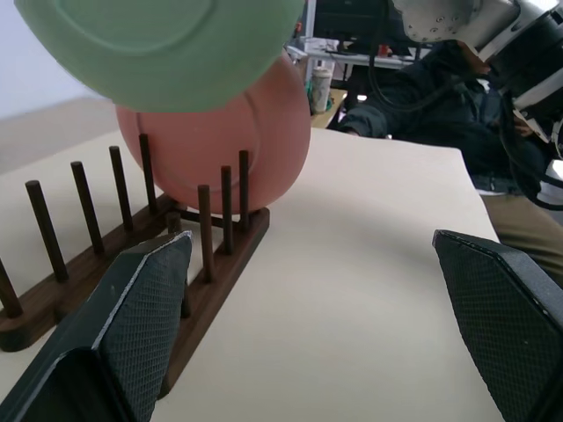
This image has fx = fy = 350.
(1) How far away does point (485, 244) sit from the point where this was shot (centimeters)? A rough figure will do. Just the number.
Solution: 8
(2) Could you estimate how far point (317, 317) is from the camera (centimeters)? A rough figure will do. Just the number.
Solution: 26
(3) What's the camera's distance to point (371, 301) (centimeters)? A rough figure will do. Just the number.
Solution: 28
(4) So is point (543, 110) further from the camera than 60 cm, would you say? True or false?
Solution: False
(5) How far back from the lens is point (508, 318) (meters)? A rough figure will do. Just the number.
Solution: 0.07
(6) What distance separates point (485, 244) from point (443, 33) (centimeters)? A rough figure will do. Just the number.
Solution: 27
